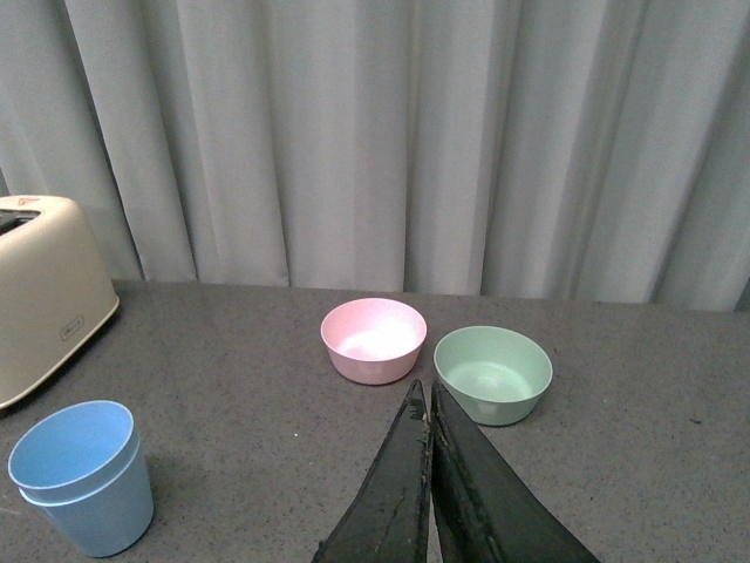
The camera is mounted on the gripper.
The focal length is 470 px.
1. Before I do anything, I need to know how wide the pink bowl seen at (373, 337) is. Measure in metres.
0.113 metres
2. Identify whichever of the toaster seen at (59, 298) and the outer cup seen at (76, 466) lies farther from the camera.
The toaster
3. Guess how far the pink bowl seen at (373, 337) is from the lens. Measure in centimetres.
57.7 centimetres
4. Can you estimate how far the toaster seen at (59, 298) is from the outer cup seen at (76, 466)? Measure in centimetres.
24.0 centimetres
